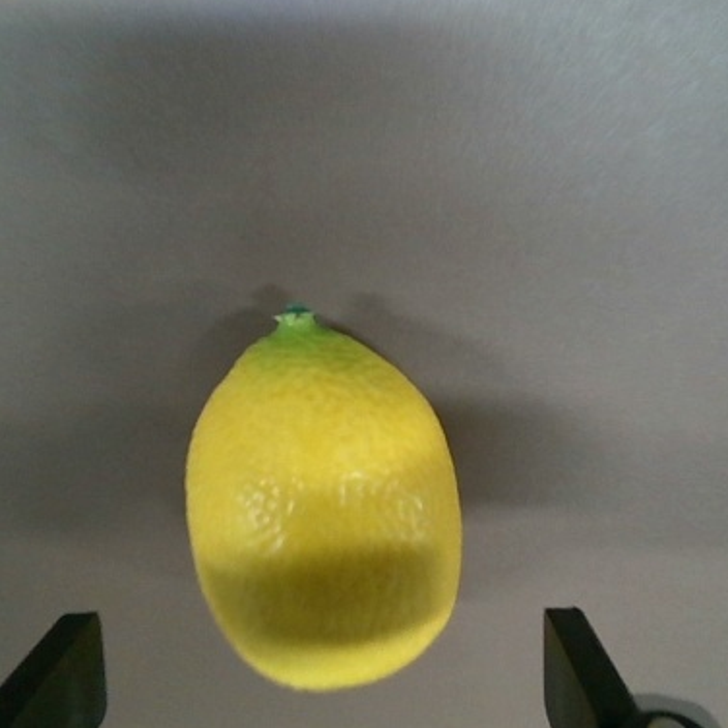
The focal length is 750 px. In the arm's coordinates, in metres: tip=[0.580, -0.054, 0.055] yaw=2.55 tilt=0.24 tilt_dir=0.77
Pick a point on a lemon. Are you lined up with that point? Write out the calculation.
Lemon: pixel (324, 529)
Going straight down, the gripper lands at: (325, 620)
Gap right in the image ≈ 0.000 m
Gap up in the image ≈ 0.021 m
Image right, in the arm's axes = (cos(yaw), sin(yaw)) = (cos(2.55), sin(2.55)) = (-0.830, 0.558)
Image up, in the arm's axes = (-sin(yaw), cos(yaw)) = (-0.558, -0.830)
Move = gap right · image right + gap up · image up = 0.000 · (-0.830, 0.558) + 0.021 · (-0.558, -0.830) = (-0.012, -0.017) m
New position = tip + move = (0.580, -0.054) + (-0.012, -0.017) = (0.568, -0.071) m
Distance to move = √((-0.012)² + (-0.017)²) = 0.021 m
Lined up (within 0.02 m)? 0.021 ≥ 0.02, so no
